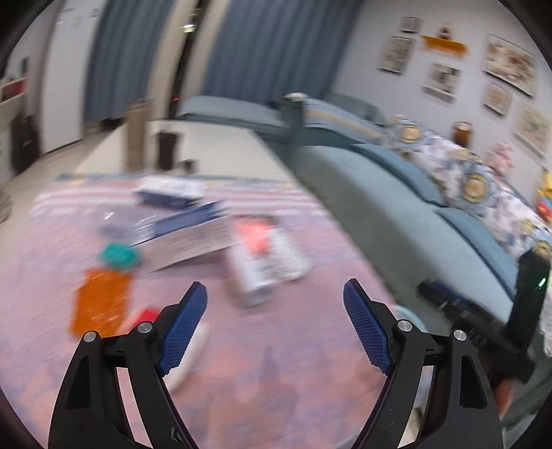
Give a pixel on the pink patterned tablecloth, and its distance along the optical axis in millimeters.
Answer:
(276, 363), 218 millimeters

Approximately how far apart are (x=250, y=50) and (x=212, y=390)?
2557 mm

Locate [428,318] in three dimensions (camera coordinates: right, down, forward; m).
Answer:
(0.492, 0.292, 0.514)

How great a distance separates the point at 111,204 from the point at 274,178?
0.46m

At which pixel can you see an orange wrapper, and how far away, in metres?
(100, 299), 0.190 metres

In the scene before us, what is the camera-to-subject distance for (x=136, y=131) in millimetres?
402

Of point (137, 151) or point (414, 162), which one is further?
point (414, 162)

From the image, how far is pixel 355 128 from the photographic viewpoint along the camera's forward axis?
1245 millimetres

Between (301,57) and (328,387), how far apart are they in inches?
106.97

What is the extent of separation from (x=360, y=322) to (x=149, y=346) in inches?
3.73

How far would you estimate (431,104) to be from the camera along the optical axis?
1156 mm

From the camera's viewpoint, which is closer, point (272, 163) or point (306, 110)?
point (272, 163)

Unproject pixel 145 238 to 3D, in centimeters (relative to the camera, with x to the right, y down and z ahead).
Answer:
(-17.6, 1.3, 24.6)

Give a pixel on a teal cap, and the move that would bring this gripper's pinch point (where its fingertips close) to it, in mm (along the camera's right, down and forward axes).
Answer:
(119, 255), offset (-220, 3, 107)

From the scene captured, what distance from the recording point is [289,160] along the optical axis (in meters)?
1.33

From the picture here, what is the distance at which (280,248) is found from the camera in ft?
1.12

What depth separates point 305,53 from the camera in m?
1.82

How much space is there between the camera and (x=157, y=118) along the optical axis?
1.78 metres

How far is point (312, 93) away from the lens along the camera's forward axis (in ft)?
7.21
